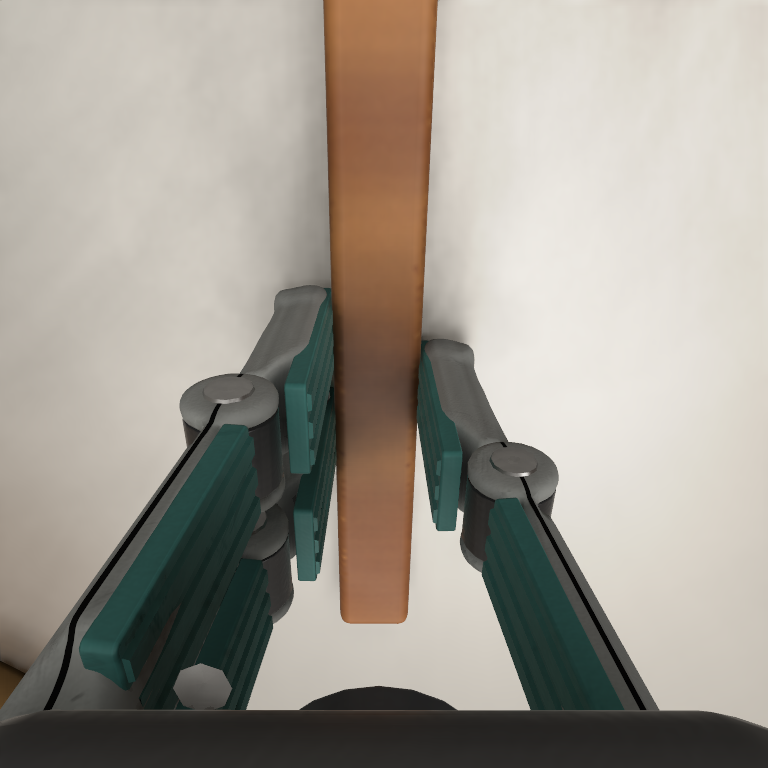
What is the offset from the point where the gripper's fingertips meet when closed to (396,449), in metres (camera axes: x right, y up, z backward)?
(0.005, -0.010, -0.012)

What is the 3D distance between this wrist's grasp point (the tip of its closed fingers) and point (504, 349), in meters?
0.04

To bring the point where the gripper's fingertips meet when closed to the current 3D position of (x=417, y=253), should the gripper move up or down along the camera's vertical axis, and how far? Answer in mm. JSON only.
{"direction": "up", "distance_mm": 32}

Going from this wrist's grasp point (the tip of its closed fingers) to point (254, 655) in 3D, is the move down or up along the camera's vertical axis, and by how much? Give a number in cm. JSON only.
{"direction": "down", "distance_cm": 3.8}

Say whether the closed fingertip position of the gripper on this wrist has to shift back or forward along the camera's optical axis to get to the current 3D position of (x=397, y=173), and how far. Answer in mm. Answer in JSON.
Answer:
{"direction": "back", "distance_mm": 18}

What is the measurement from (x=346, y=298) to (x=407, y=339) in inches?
0.64

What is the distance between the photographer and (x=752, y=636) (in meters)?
0.20

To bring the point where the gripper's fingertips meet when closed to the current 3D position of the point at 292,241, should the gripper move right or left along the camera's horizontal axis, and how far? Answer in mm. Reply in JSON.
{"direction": "left", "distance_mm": 19}

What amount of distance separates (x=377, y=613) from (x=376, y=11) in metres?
0.15

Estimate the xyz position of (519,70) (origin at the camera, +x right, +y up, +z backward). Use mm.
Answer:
(27, 62, -117)

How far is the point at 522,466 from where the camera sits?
0.10m

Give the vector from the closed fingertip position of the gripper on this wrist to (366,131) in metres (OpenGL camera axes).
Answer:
(-0.002, 0.053, 0.021)

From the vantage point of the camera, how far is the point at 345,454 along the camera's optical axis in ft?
0.48

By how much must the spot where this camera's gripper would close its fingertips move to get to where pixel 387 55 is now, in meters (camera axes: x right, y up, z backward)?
(0.002, 0.064, 0.027)

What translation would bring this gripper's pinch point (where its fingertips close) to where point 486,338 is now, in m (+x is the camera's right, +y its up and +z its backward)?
(0.027, 0.017, -0.012)

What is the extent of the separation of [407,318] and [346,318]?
13 millimetres

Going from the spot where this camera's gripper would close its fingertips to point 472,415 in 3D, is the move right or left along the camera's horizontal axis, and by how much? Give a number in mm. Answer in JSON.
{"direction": "right", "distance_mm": 18}

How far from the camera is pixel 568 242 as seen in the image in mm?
134

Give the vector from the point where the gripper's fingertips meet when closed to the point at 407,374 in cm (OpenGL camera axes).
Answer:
(0.7, 0.8, -0.3)

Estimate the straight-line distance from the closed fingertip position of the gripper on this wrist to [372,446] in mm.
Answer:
15
